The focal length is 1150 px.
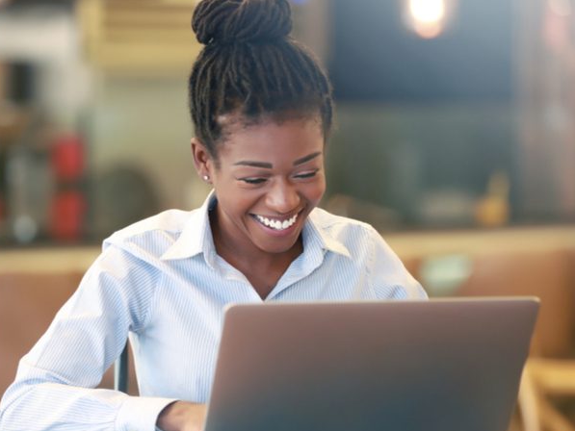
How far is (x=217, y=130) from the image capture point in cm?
154

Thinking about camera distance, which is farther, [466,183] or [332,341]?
[466,183]

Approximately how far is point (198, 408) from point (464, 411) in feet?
1.04

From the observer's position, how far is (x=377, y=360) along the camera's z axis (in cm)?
124

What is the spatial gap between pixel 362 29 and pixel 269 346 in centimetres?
640

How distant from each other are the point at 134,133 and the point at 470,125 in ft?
6.70

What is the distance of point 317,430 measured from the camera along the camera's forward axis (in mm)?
1269

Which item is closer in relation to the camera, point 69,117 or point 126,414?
point 126,414

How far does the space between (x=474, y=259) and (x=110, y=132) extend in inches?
112

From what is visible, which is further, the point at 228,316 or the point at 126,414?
the point at 126,414

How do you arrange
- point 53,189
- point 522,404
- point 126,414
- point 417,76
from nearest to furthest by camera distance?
point 126,414, point 522,404, point 53,189, point 417,76

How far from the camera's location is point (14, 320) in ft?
10.8

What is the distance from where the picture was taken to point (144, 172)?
21.0 feet

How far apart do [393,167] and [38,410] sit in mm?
5430

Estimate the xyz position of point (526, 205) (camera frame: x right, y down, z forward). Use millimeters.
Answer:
(1455, -62, 7075)

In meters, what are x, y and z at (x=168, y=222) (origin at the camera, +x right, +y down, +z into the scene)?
(-0.17, 0.01, 1.65)

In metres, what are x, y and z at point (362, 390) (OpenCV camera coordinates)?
(0.08, 0.19, 1.25)

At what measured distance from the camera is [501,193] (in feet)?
22.5

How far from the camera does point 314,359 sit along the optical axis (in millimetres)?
1215

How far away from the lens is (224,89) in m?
1.54

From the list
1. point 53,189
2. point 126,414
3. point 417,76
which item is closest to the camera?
point 126,414

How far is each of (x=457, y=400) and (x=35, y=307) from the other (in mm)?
2205

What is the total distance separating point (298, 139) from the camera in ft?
4.93
